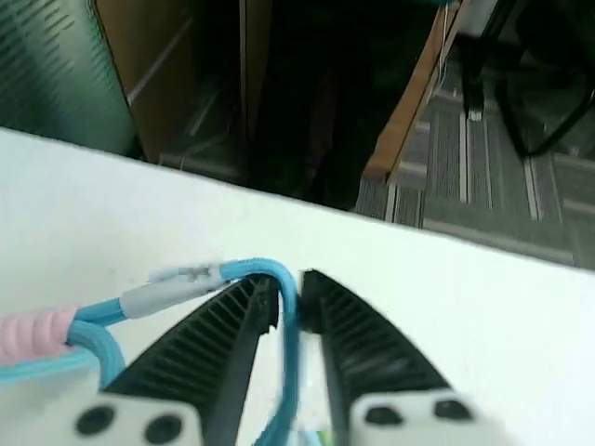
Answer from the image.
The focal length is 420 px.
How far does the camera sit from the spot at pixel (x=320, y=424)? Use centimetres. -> 32.1
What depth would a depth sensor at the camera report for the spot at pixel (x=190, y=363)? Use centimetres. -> 9.2
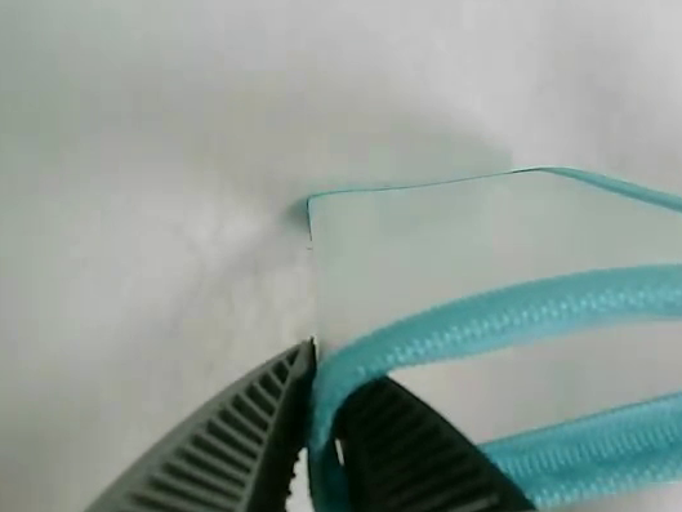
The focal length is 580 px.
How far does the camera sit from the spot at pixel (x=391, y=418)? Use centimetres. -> 11.2
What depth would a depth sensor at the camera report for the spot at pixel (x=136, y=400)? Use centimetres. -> 28.4
